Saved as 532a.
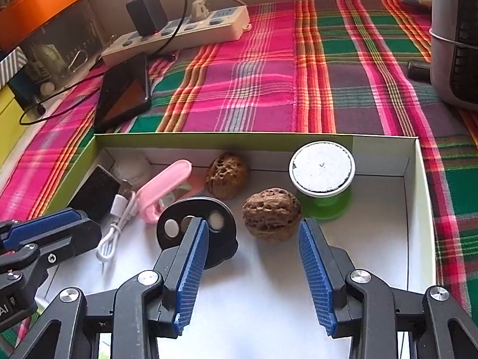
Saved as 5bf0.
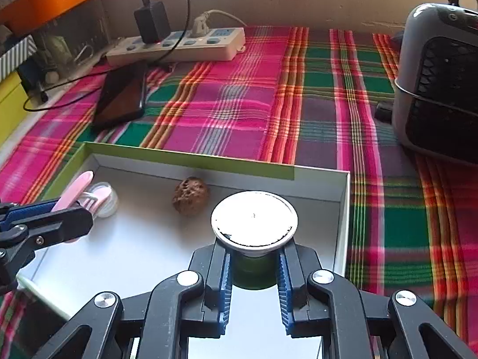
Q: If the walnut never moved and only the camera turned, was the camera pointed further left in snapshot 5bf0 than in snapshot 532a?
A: no
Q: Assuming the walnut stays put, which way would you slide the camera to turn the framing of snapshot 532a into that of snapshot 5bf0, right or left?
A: right
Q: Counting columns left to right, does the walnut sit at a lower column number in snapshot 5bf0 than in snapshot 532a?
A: yes
